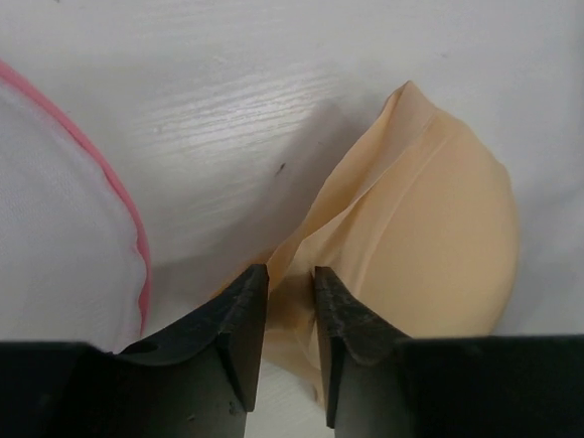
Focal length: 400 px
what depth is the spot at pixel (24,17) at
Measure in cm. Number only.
12.6
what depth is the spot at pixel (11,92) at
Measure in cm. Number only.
12.6
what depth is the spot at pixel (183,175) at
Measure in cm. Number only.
15.6
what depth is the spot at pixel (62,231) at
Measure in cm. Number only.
13.7
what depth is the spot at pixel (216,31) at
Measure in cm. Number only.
15.5
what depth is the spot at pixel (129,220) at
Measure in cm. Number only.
14.8
